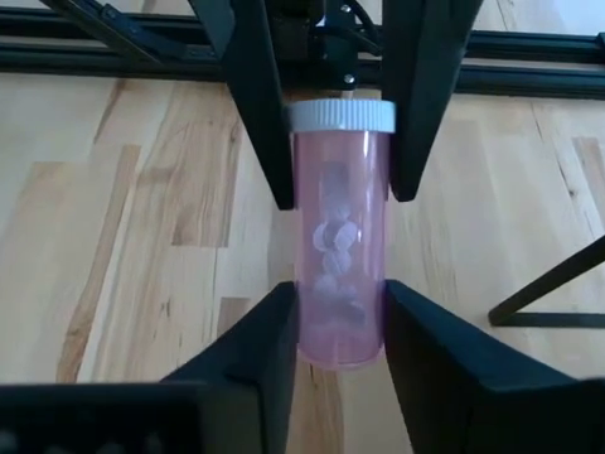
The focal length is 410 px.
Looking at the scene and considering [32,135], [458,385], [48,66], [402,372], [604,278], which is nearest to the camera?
[458,385]

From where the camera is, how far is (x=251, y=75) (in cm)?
10.0

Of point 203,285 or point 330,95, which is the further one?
point 330,95

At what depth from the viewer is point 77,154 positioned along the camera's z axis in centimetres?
35.1

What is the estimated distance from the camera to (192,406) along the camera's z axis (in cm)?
3.6

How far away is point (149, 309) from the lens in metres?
0.290

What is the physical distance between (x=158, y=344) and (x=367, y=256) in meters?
0.222

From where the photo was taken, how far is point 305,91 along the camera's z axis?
391 millimetres

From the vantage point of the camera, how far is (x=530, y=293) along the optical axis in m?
0.247

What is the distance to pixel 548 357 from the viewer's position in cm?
28.3

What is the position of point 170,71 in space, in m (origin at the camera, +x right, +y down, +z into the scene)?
(-0.127, -0.150, 0.392)

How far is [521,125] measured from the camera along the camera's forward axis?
0.386 m

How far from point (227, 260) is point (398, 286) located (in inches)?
8.79

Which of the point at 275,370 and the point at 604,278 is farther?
the point at 604,278

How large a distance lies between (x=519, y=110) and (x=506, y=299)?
201 mm

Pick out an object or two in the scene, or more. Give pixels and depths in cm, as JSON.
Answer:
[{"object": "pink medicine bottle", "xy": [338, 252], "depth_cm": 10.2}]

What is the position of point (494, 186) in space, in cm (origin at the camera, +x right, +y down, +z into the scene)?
(16.6, -3.5, 35.1)

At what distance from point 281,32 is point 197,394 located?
0.371 metres
